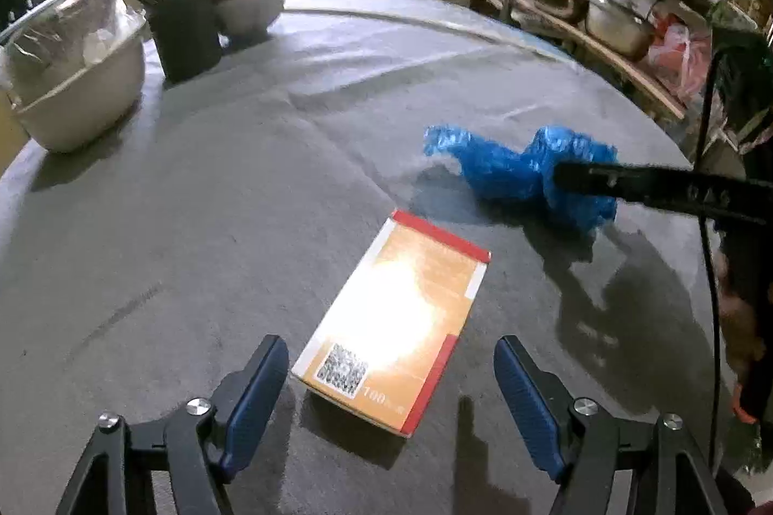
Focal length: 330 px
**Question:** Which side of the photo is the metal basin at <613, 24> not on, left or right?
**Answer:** left

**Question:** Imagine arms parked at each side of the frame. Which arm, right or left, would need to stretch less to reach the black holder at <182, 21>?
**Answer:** left

